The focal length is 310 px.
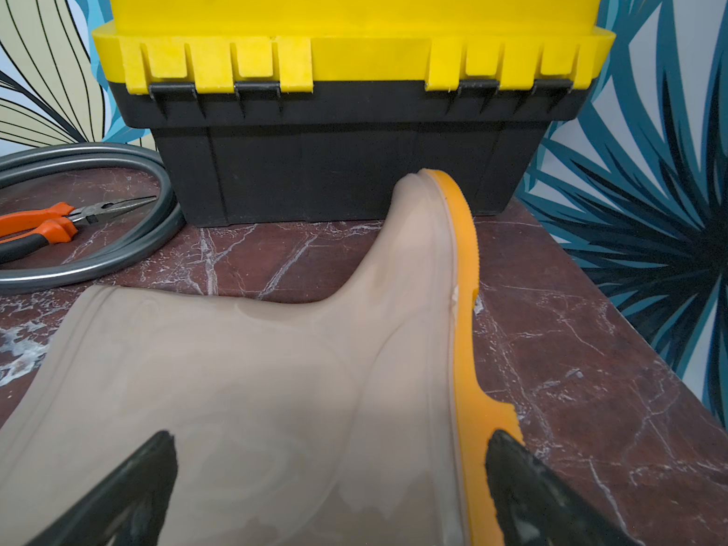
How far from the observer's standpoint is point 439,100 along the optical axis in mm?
238

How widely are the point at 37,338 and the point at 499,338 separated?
342mm

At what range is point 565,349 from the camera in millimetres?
252

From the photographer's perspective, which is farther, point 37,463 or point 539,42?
point 539,42

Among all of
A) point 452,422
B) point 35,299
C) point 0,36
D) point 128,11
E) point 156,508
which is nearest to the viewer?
point 156,508

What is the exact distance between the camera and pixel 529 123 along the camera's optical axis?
27.4 centimetres

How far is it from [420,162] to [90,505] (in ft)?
0.925

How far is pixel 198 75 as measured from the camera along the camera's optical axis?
0.193 m

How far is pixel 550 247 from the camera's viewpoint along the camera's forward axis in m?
0.330

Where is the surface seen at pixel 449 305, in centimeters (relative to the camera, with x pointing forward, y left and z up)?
(17.0, -4.3, -1.5)

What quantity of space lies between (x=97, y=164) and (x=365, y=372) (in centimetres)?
40.8

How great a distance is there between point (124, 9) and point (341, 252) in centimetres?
21.9

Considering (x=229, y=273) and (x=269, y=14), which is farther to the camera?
(x=229, y=273)

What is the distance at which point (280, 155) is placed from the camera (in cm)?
25.3

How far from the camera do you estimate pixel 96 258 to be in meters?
0.236

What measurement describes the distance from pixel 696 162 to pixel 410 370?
29.2 cm

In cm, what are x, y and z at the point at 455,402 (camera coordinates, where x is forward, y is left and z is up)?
(14.9, -4.0, -5.5)

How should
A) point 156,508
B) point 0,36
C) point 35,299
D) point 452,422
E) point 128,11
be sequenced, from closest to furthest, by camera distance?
point 156,508
point 452,422
point 128,11
point 35,299
point 0,36

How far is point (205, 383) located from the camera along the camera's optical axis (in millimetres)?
170

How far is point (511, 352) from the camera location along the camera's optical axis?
0.245 metres

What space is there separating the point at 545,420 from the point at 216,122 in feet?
0.955

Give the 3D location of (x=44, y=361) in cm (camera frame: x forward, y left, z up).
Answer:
(18.9, 21.6, -5.6)

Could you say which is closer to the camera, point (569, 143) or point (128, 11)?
point (128, 11)
